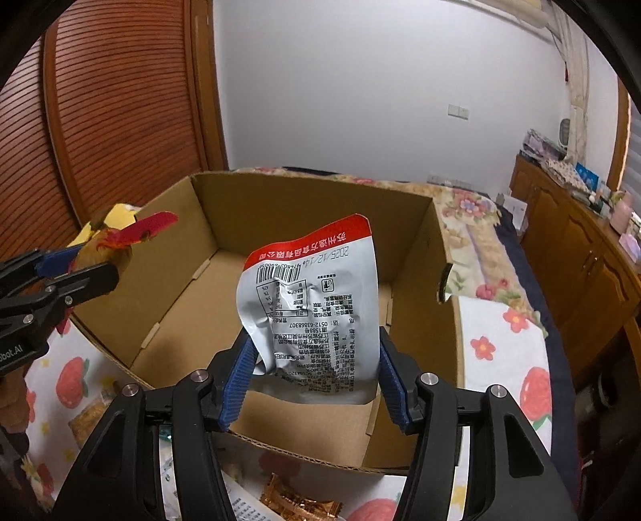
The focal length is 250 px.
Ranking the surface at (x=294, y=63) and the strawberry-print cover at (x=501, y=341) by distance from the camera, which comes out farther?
The surface at (x=294, y=63), I'd say.
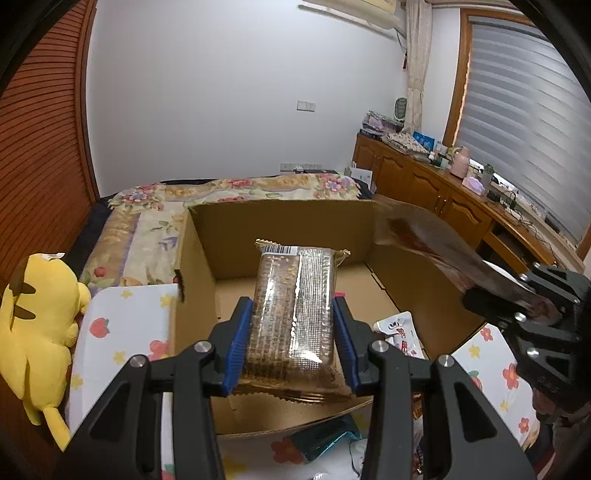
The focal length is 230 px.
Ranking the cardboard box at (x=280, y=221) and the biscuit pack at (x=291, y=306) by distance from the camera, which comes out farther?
The cardboard box, I'd say.
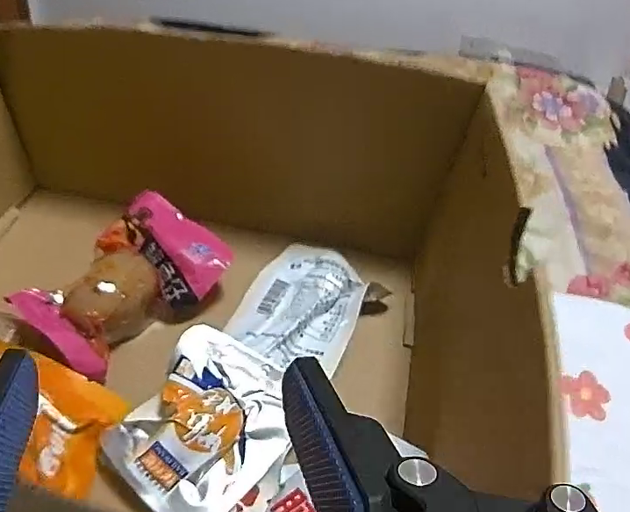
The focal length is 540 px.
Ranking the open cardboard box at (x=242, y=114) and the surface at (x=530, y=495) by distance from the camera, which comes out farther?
The open cardboard box at (x=242, y=114), I'd say.
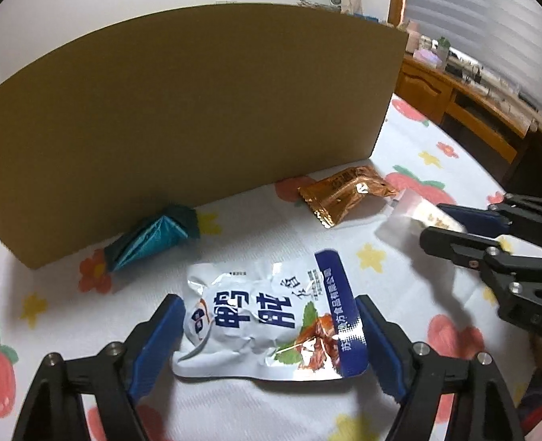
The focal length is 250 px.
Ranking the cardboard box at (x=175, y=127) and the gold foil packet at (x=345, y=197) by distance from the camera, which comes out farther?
The gold foil packet, I'd say.
